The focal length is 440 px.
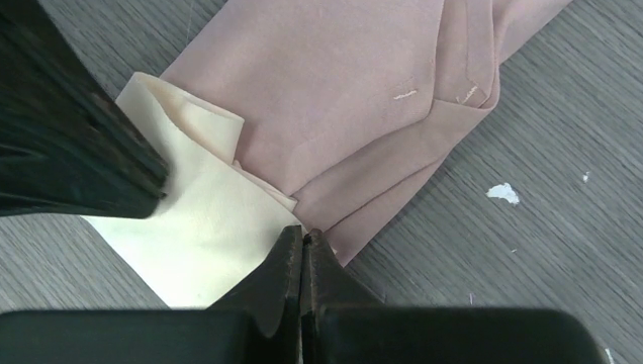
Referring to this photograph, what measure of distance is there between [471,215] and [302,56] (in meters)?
0.079

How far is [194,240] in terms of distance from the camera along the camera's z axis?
5.62 inches

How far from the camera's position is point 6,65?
3.12 inches

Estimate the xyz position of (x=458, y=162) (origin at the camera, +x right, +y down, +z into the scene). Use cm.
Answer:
(4.7, -0.7, 15.2)

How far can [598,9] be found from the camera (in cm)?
15.0

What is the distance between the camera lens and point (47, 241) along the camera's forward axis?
0.540 feet

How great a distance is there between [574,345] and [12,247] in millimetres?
193

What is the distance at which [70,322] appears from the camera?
3.4cm

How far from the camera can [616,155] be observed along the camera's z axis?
0.483ft

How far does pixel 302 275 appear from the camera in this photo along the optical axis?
0.104 m

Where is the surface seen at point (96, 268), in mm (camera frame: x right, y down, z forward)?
(-85, 33, 162)

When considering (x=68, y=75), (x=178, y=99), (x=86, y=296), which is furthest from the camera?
(x=86, y=296)

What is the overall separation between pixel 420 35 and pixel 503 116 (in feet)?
0.133

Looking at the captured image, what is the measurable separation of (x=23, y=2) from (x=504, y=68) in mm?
140

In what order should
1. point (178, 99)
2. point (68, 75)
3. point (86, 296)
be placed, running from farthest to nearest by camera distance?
1. point (86, 296)
2. point (178, 99)
3. point (68, 75)

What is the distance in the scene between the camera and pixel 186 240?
0.143 meters

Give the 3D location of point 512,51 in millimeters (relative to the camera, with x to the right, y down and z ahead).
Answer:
(64, -44, 149)

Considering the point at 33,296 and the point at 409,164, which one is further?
the point at 33,296

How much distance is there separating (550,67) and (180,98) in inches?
4.91

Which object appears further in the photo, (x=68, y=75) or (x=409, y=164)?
(x=409, y=164)

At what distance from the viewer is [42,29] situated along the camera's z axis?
0.295ft
